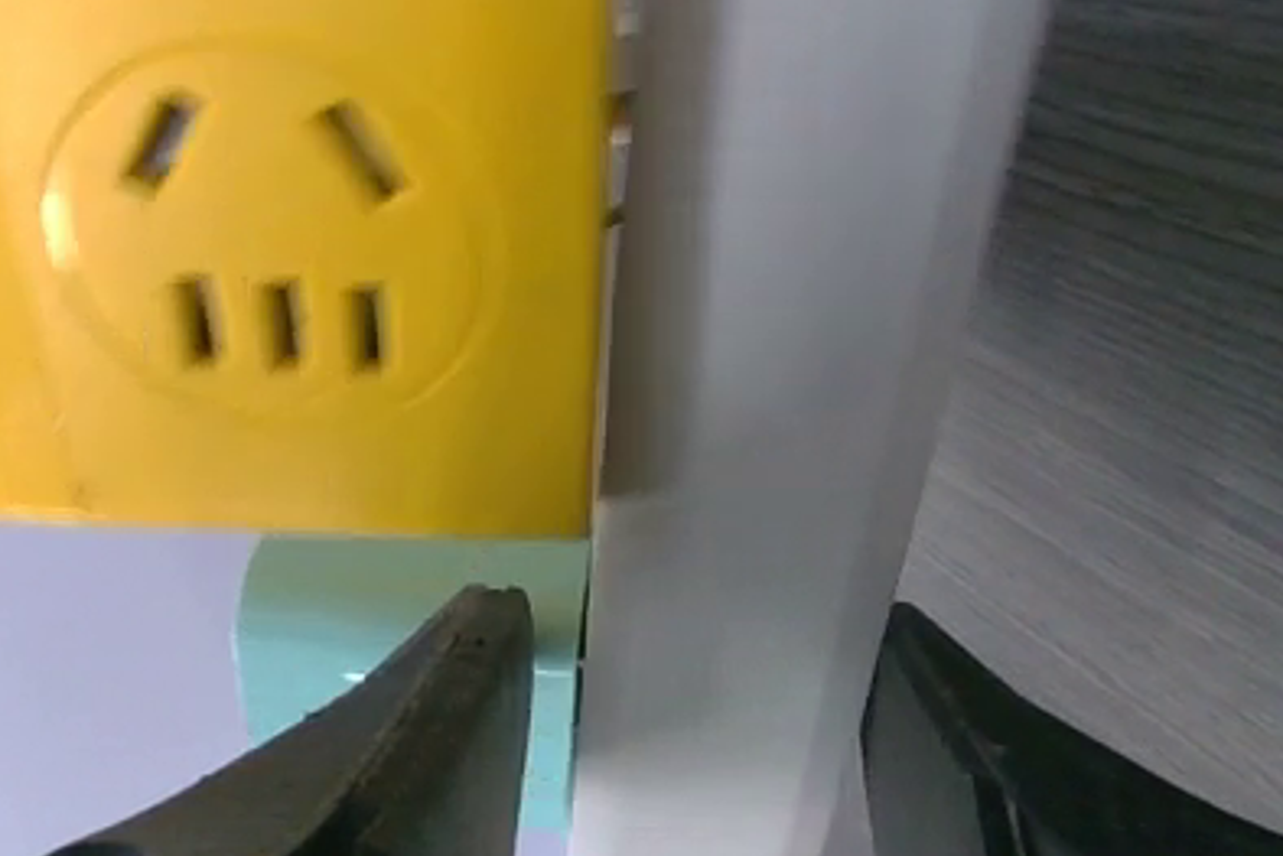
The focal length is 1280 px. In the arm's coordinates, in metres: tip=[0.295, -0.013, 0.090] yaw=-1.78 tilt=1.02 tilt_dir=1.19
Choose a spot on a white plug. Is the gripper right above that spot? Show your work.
White plug: pixel (783, 333)
Where the gripper would land: (1174, 397)
Error right in the image ≈ 0.012 m, ignoring height (the point only appears left of the landing spot because of the viewpoint)
Error up in the image ≈ 0.049 m
Image right, in the arm's axes = (cos(yaw), sin(yaw)) = (cos(-1.78), sin(-1.78)) = (-0.208, -0.978)
Image up, in the arm's axes = (-sin(yaw), cos(yaw)) = (0.978, -0.208)
Move = error right × image right + error up × image up = 0.012 × (-0.208, -0.978) + 0.049 × (0.978, -0.208) = (0.045, -0.022) m
Target = tip + move = (0.295, -0.013) + (0.045, -0.022) = (0.340, -0.035) m
Length of the move = √(0.045² + (-0.022)²) = 0.050 m
Lined up (within 0.02 m)? 0.050 ≥ 0.02, so no
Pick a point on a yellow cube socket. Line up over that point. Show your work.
Yellow cube socket: pixel (197, 170)
Where the gripper would land: (1174, 397)
Error right in the image ≈ 0.001 m
Error up in the image ≈ 0.071 m
Image right, in the arm's axes = (cos(yaw), sin(yaw)) = (cos(-1.78), sin(-1.78)) = (-0.208, -0.978)
Image up, in the arm's axes = (-sin(yaw), cos(yaw)) = (0.978, -0.208)
Move = error right × image right + error up × image up = 0.001 × (-0.208, -0.978) + 0.071 × (0.978, -0.208) = (0.069, -0.016) m
Target = tip + move = (0.295, -0.013) + (0.069, -0.016) = (0.364, -0.029) m
Length of the move = √(0.069² + (-0.016)²) = 0.071 m
Already lined up (within 0.02 m)? 0.071 ≥ 0.02, so no
